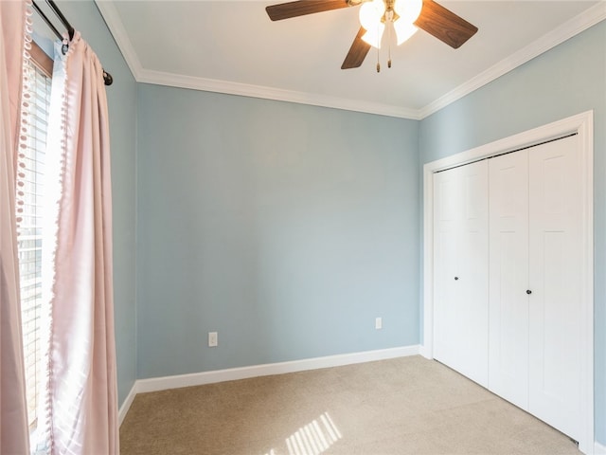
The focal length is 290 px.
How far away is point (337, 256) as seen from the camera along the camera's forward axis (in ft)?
9.43

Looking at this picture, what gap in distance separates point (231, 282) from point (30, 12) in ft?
6.61

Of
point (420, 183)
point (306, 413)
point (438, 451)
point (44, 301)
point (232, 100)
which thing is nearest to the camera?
point (44, 301)

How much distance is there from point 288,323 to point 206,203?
4.29 ft

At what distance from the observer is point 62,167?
3.67 feet

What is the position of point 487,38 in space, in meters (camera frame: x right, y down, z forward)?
(1.23, -1.26, 1.96)

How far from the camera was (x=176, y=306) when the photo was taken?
245cm

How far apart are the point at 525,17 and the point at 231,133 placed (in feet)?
7.12

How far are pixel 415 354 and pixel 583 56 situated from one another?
2752 millimetres

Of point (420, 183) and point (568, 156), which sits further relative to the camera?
point (420, 183)

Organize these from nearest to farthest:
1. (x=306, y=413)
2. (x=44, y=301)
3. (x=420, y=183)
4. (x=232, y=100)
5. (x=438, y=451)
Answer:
(x=44, y=301), (x=438, y=451), (x=306, y=413), (x=232, y=100), (x=420, y=183)

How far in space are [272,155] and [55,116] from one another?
1.71 metres

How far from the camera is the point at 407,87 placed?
265 centimetres

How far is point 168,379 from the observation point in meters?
2.41

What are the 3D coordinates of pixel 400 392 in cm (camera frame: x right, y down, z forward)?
(78, 133, 236)

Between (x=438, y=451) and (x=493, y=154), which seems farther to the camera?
(x=493, y=154)

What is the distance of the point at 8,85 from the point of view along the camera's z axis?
79 cm

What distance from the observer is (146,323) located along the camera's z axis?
2.39 metres

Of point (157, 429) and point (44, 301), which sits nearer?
point (44, 301)

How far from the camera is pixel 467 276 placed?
8.60 ft

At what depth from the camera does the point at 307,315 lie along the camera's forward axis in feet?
9.11

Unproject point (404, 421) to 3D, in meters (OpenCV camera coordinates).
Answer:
(0.69, 1.32, 2.01)

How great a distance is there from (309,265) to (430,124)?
1906mm
